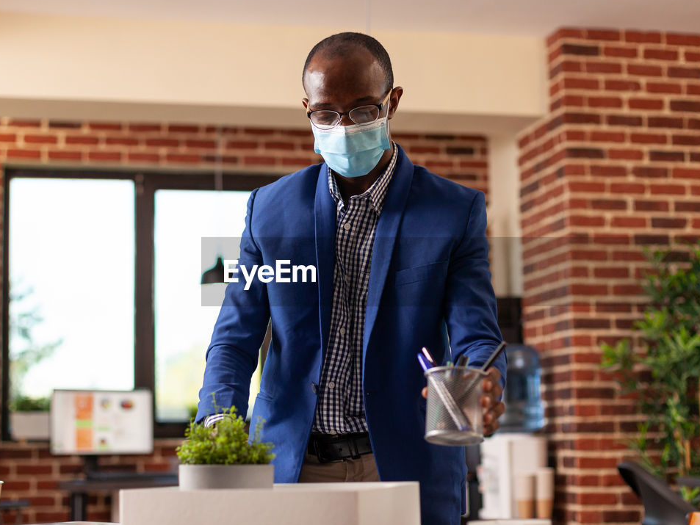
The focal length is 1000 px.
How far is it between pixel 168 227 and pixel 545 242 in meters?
2.39

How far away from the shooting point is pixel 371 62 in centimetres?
155

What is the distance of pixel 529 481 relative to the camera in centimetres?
493

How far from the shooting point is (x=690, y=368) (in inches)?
178

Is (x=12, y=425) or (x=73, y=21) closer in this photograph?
(x=73, y=21)

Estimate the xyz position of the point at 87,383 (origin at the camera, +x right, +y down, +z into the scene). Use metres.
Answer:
(-1.58, 0.73, 6.01)

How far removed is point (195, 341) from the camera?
614 cm

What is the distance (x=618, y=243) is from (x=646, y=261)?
0.16 m

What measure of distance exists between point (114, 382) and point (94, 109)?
1.93 meters

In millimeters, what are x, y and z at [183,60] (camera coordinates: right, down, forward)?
(-792, -959, 4768)

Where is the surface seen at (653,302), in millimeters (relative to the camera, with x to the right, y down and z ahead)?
(1458, 191, 4834)

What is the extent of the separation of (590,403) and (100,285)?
3.02 m

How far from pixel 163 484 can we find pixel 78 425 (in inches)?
32.2

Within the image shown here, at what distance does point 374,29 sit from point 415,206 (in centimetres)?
344

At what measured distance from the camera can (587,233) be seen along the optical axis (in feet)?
16.0

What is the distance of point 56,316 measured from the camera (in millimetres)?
6015

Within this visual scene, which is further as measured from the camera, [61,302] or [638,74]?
[61,302]

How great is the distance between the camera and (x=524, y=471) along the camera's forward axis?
4959mm

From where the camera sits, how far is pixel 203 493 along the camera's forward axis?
3.68 feet

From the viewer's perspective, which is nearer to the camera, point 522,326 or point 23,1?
point 23,1

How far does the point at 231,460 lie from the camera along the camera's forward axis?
3.81ft
